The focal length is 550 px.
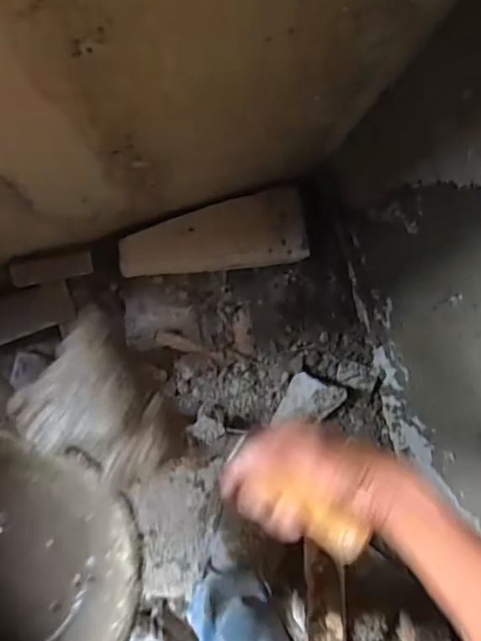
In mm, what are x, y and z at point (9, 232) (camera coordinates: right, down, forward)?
(-350, -134, 830)

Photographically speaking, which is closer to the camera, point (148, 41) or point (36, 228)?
point (148, 41)

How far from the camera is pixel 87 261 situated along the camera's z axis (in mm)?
991

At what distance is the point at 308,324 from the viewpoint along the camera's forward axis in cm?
105.7

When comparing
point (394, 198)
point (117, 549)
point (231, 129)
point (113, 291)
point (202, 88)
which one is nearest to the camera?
point (117, 549)

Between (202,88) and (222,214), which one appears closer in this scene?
(202,88)

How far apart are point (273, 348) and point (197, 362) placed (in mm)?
151

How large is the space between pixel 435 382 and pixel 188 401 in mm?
454

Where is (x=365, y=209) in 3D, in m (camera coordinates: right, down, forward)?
(0.209, -0.185, 0.915)

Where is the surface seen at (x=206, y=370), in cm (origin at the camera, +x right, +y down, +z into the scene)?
(-6.6, 9.6, 106.3)

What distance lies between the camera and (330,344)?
1.063 metres

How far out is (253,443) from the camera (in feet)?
1.427

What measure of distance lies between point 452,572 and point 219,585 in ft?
1.668

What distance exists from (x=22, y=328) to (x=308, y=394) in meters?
0.529

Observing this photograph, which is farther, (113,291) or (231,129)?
(113,291)

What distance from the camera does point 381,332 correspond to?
1.001 meters

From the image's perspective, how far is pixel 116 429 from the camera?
0.391 metres

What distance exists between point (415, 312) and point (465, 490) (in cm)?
28.2

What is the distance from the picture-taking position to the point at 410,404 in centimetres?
95.9

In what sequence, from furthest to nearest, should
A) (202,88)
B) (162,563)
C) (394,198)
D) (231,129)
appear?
(162,563) → (394,198) → (231,129) → (202,88)

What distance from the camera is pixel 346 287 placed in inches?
41.73

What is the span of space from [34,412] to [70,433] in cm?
3.1

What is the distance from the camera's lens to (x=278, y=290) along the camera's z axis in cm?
103.7
